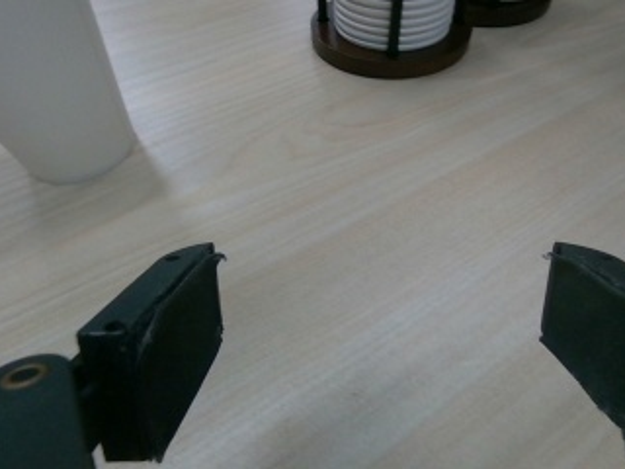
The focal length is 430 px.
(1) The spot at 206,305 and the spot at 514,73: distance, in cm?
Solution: 25.0 cm
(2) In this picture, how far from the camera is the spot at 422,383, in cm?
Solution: 13.8 cm
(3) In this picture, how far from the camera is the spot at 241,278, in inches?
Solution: 6.7 in
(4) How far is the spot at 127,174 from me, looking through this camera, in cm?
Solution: 21.6 cm
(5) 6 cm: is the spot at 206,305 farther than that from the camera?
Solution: yes
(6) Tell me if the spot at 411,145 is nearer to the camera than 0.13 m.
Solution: no
